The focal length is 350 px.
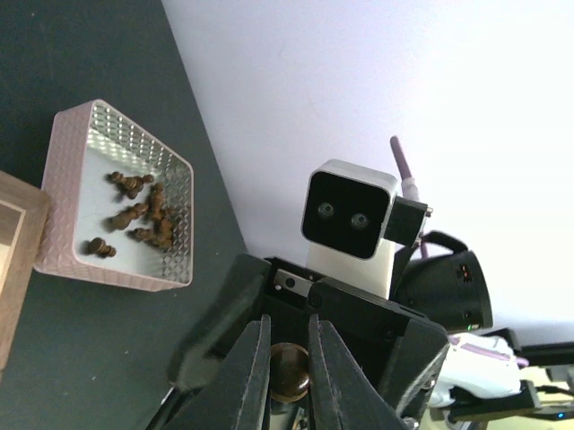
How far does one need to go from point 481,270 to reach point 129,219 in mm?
355

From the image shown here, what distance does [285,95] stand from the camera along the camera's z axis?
0.66 meters

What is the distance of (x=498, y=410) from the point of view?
40.9 cm

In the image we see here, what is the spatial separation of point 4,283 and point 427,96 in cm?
62.1

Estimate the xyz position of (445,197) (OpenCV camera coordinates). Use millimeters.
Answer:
(290, -37, 649)

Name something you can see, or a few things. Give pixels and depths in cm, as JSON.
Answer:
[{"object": "dark worktop", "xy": [82, 54], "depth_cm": 40.6}, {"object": "pink tray", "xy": [63, 206], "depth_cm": 30.7}, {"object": "board", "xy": [13, 260], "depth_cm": 26.7}]

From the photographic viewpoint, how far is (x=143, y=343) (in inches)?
16.05

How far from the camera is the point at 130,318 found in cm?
39.7

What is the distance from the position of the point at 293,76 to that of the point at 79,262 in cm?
49.3

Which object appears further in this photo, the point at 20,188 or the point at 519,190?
the point at 519,190

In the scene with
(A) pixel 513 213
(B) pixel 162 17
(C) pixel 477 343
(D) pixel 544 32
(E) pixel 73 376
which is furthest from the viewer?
(A) pixel 513 213

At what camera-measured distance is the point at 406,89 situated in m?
0.61

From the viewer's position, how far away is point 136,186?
42.5 centimetres

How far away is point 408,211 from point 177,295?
0.39 m

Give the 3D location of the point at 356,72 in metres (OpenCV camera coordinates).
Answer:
(0.120, -0.256, 0.617)

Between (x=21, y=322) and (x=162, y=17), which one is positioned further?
(x=162, y=17)

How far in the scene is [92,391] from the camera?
13.14 inches

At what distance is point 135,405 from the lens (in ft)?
1.24
